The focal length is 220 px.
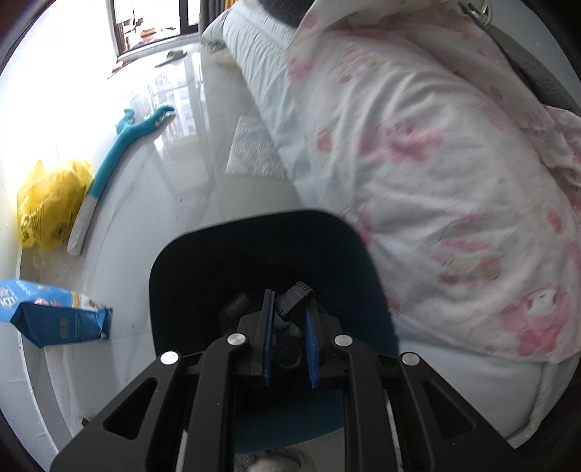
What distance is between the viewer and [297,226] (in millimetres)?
242

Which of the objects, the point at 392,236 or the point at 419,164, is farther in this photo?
the point at 392,236

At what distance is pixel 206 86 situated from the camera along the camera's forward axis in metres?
0.792

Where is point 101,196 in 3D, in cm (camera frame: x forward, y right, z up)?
(50.8, -59.0, 13.9)

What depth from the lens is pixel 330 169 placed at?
237 millimetres

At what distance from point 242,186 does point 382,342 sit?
19.70 inches

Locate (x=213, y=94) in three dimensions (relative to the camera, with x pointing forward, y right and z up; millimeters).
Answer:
(761, -318, 618)

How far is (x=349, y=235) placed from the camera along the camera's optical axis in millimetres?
232

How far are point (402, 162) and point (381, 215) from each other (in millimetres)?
51

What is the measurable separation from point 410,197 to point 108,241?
26.02 inches

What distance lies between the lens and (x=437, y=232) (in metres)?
0.136

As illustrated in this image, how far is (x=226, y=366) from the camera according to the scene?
0.208 feet

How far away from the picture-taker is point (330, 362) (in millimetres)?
72

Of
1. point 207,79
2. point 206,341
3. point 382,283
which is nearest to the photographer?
point 382,283

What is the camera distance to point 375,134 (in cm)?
17.0

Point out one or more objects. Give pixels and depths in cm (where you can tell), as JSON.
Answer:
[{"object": "white mat", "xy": [254, 153], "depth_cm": 63.1}, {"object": "yellow plastic bag", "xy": [47, 203]}, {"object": "blue snack bag", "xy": [55, 316]}, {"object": "pink-print quilt", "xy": [436, 163], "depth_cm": 13.1}, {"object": "teal plush stick", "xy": [120, 153], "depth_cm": 56.3}, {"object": "dark teal bin", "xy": [203, 276], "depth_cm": 26.5}]

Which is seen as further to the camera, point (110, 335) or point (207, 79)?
point (207, 79)

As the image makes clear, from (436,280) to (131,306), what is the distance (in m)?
0.563
